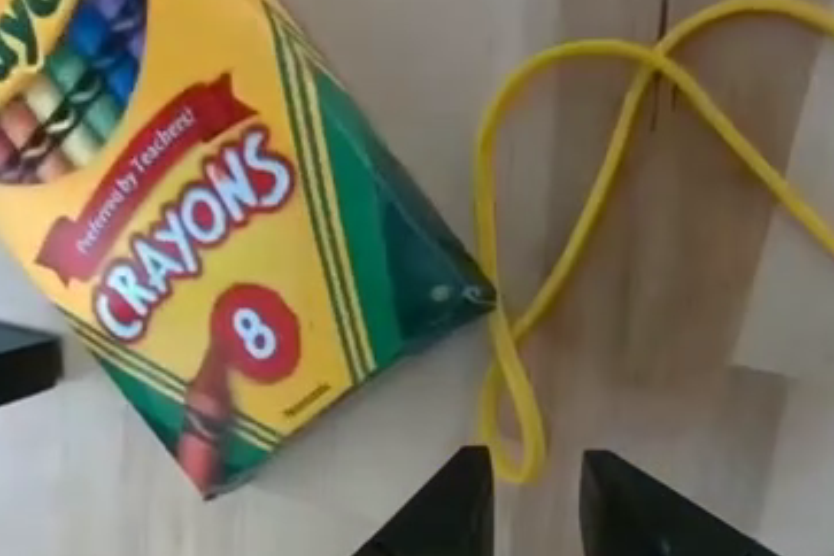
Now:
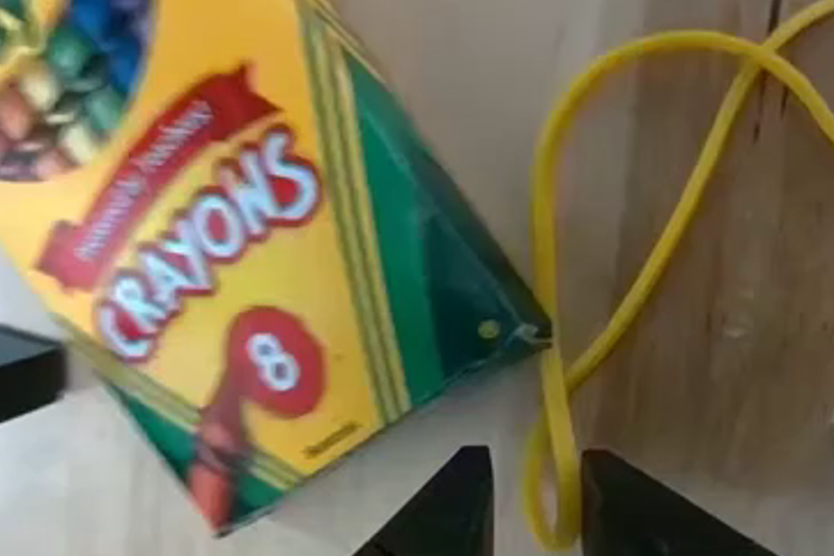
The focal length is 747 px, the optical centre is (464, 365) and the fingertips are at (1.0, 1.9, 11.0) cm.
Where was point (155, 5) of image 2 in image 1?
[145, 26]
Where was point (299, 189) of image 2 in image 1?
[275, 179]
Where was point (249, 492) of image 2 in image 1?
[233, 455]
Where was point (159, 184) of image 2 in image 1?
[150, 181]
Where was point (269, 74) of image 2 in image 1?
[246, 82]
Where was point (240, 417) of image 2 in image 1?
[224, 385]
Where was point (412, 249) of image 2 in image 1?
[374, 228]
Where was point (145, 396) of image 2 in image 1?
[139, 372]
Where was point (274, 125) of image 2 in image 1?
[251, 125]
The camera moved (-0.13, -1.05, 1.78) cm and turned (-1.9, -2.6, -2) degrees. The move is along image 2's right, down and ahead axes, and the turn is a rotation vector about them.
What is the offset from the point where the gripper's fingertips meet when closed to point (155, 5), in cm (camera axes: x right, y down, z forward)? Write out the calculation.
In image 1: (145, 26)
Lens distortion: small
Without the rotation = (145, 26) rotated by (1.9, 2.6, 2) degrees = (192, -8)
Parallax in x = 192 − 155 = 37 px
Pixels from centre = 192 − 464 = -272 px
Depth = (focal length × move right − pixels from centre × move ahead) ÷ parallax = (747 × (-0.13) − (-272) × 1.78) ÷ 37 = (-97.11 − (-484.16)) ÷ 37 = 387.05 ÷ 37 = 10.5 cm
Right of the camera = (x − centre x) × depth ÷ focal length = (155 − 464) × 10.5 ÷ 747 = -4.3 cm
Down from the camera = (y − centre y) × depth ÷ focal length = (5 − 365) × 10.5 ÷ 747 = -5.1 cm
From the fingertips = (right, down, depth) − fingertips = (-4.3, -5.1, 10.5) − (1.0, 1.9, 11.0) = (-5.3, -7.0, -0.5) cm
Between the fingers? no
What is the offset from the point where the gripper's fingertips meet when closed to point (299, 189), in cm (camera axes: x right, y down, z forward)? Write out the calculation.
In image 1: (275, 179)
Lens distortion: small
Without the rotation = (275, 179) rotated by (1.9, 2.6, 2) degrees = (316, 149)
Parallax in y = 149 − 189 = -40 px
Pixels from centre = 149 − 365 = -216 px
Depth = (focal length × move down − pixels from centre × move ahead) ÷ parallax = (747 × (-1.05) − (-216) × 1.78) ÷ (-40) = (-784.35 − (-384.48)) ÷ (-40) = -399.87 ÷ (-40) = 10.0 cm
Right of the camera = (x − centre x) × depth ÷ focal length = (299 − 464) × 10.0 ÷ 747 = -2.2 cm
Down from the camera = (y − centre y) × depth ÷ focal length = (189 − 365) × 10.0 ÷ 747 = -2.4 cm
From the fingertips = (right, down, depth) − fingertips = (-2.2, -2.4, 10.0) − (1.0, 1.9, 11.0) = (-3.2, -4.3, -1.0) cm
Between the fingers? no
